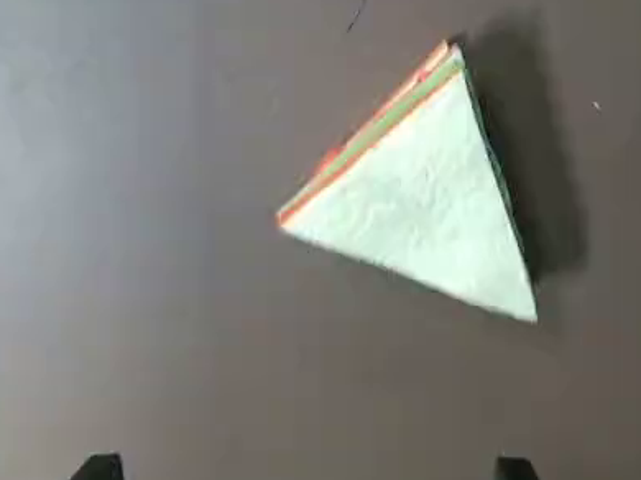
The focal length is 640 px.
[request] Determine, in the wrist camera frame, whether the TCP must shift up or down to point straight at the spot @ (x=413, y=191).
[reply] up
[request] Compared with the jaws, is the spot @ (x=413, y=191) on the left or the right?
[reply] right
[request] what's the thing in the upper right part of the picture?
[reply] it looks like a cloth or paper napkin folded into a triangle.
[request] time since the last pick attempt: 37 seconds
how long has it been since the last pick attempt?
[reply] 37 seconds
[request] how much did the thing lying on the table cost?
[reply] i can't tell what it cost from a photo.
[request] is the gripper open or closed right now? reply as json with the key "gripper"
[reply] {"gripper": "open"}
